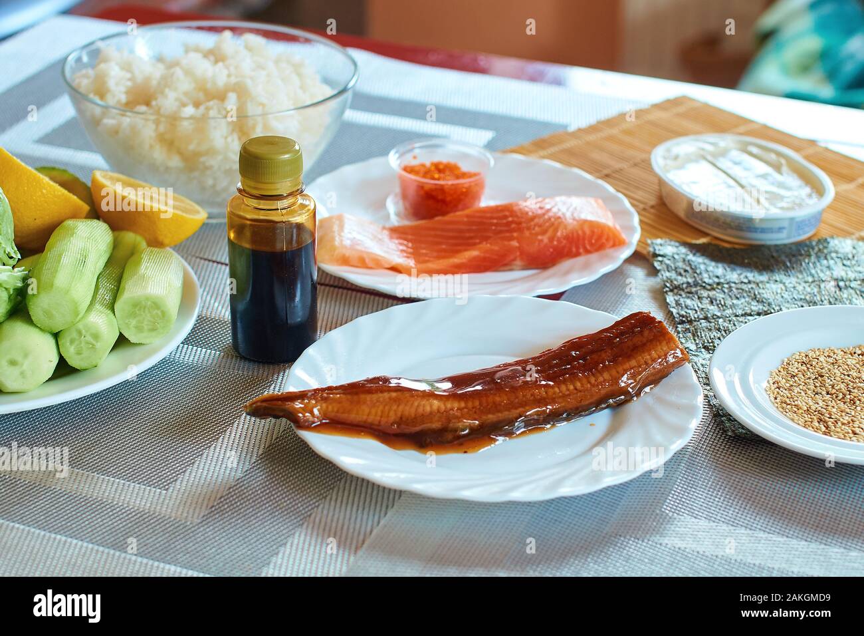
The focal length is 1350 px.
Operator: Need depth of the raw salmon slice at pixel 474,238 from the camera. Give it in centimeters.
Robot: Approximately 78.9cm
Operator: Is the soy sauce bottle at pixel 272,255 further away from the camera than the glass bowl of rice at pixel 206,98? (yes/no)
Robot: No
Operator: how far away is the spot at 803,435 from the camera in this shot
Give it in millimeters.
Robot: Approximately 629mm
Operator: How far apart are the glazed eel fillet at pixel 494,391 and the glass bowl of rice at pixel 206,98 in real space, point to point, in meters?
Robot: Approximately 0.285m
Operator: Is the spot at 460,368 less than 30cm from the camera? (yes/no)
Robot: No
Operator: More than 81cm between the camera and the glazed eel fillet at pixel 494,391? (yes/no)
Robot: No
